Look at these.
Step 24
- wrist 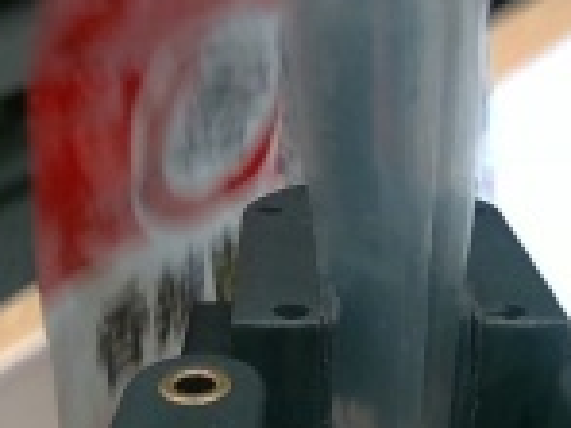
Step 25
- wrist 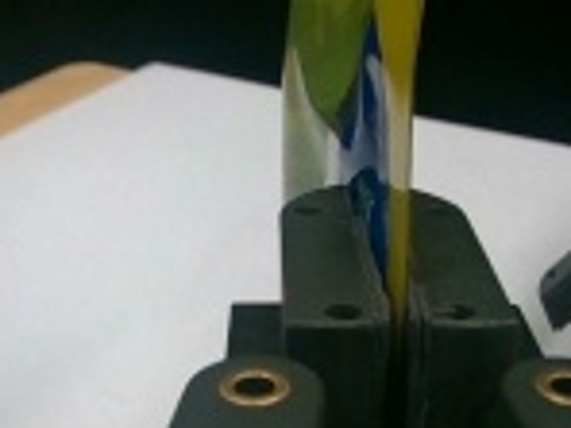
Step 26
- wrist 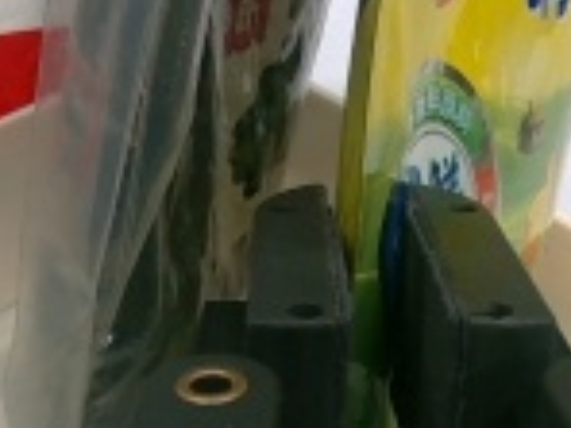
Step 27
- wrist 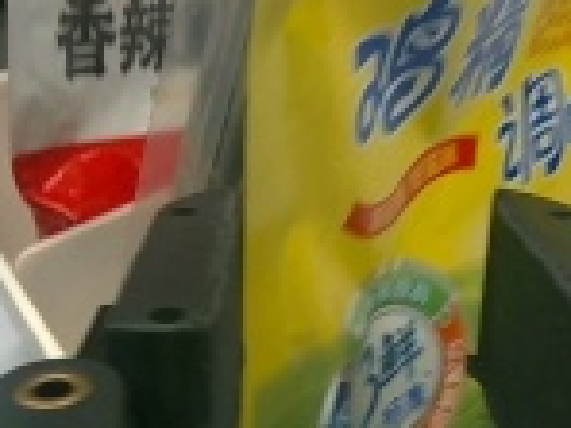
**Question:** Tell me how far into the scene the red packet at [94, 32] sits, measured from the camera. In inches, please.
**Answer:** About 10.7 in.

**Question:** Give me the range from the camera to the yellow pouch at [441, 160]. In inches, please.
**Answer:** It's roughly 6.0 in from the lens.

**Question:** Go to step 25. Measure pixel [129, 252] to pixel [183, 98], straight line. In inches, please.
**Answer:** Roughly 9.4 in in a straight line.

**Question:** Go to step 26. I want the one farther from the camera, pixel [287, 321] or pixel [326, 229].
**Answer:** Pixel [326, 229], by depth.

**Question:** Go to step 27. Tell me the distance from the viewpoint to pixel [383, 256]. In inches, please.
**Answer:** Roughly 5.8 in from the viewpoint.

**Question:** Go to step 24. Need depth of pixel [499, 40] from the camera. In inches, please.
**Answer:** That's 25.8 in.

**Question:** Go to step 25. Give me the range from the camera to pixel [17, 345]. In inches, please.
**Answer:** 15.3 in.

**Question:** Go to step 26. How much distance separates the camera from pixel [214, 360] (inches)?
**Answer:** Its depth is about 3.2 in.

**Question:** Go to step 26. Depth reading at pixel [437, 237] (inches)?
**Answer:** Looks like 3.9 in.

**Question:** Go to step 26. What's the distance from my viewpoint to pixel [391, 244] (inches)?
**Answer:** That's 4.2 in.

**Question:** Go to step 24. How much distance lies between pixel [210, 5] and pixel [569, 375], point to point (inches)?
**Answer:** roughly 6.3 in

